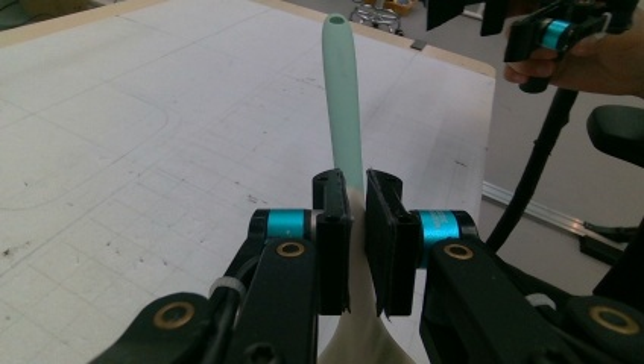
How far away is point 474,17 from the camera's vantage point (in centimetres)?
310.6

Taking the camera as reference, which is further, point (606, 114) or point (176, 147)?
point (606, 114)

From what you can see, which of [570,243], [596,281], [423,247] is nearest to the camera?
[423,247]

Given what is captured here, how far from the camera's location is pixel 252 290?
0.06 metres

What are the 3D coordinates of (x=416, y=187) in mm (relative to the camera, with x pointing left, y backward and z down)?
(-81, -283, 5)

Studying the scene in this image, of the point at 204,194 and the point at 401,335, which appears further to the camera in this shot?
the point at 204,194

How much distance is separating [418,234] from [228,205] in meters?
0.19

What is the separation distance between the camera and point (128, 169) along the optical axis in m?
0.25

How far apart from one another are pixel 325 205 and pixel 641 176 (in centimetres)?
198.0

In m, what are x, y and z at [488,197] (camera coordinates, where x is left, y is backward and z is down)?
(-0.625, -1.236, 0.060)

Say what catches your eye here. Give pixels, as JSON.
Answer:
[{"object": "utensil", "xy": [342, 97]}]

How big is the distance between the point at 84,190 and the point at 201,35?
0.29m

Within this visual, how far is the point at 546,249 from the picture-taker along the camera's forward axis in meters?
1.08

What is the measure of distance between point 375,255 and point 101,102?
32.7 cm

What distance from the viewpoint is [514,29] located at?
186 millimetres

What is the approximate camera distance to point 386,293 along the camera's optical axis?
0.260 feet

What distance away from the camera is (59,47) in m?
0.37

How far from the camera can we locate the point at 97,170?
24.8 centimetres
